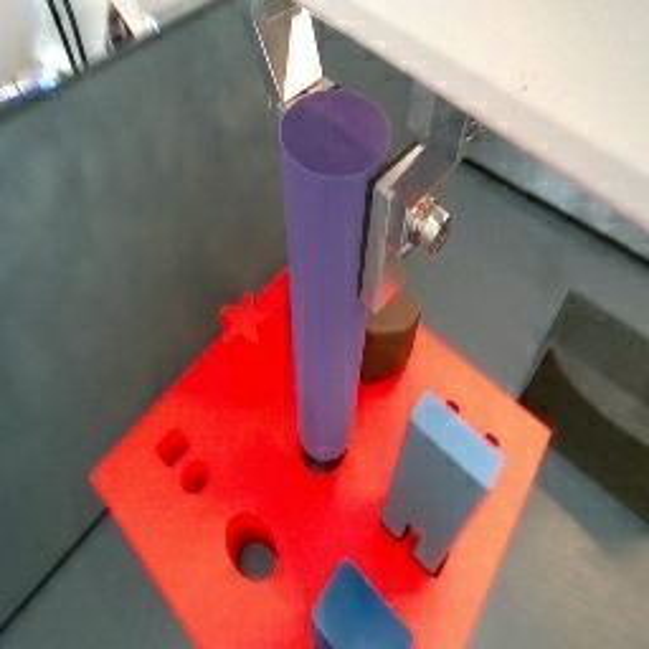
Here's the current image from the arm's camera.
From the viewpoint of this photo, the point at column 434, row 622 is 22.6 cm away.
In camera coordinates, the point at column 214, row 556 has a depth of 24.4 cm.
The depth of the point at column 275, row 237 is 38.7 cm.
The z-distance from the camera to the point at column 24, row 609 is 27.5 cm.
